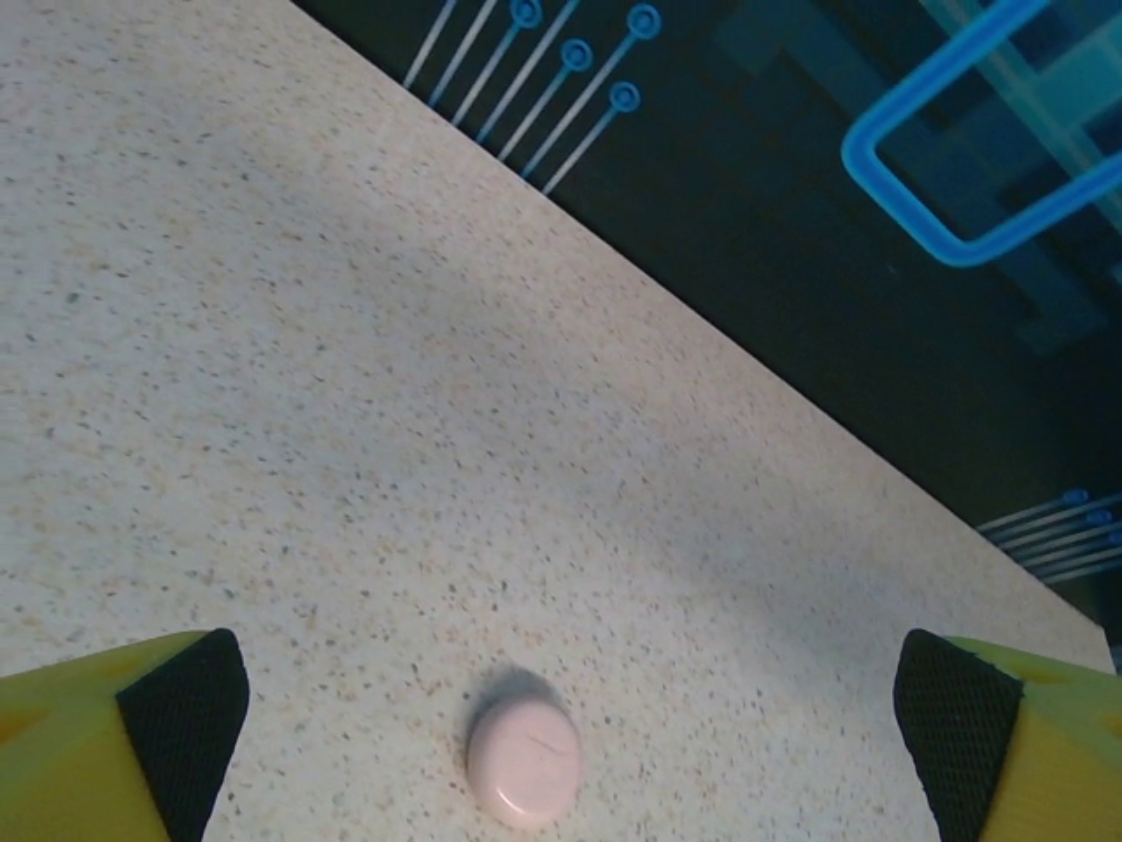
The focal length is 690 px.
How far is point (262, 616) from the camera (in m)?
0.252
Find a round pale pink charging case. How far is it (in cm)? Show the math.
Location: (523, 753)
Edges: (468, 763), (581, 763)
Size in pixels = 581 − 468 = 113 px
Real size ≈ 4.7 cm
Depth = focal length × real size ÷ size in pixels = 690 × 4.7 ÷ 113 = 28.7 cm
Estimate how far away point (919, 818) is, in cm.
41.4
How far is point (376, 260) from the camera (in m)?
0.356
